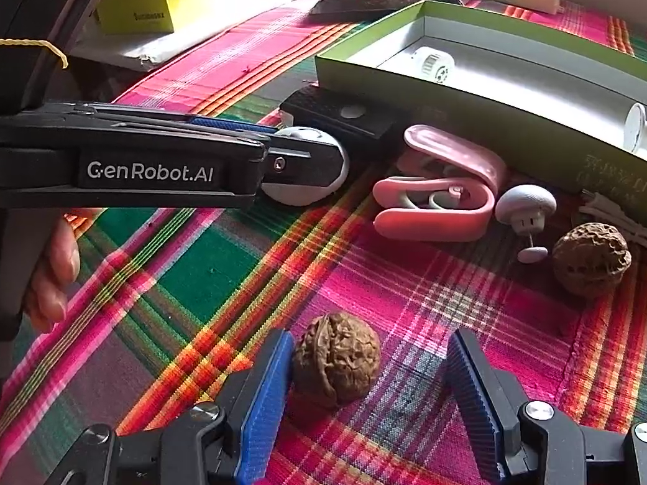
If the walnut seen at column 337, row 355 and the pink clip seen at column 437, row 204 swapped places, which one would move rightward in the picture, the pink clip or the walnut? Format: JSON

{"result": "the walnut"}

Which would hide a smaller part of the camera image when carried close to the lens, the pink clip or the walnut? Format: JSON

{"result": "the walnut"}

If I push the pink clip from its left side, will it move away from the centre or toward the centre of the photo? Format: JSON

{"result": "away from the centre"}

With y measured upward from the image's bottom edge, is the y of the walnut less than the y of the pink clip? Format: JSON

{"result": "yes"}

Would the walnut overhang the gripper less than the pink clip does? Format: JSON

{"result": "yes"}

